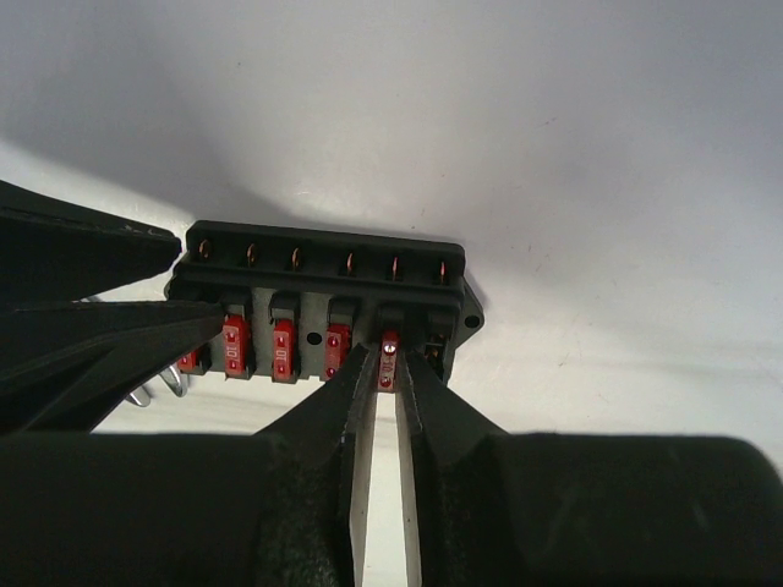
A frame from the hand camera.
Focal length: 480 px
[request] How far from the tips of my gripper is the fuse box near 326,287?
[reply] 3 cm
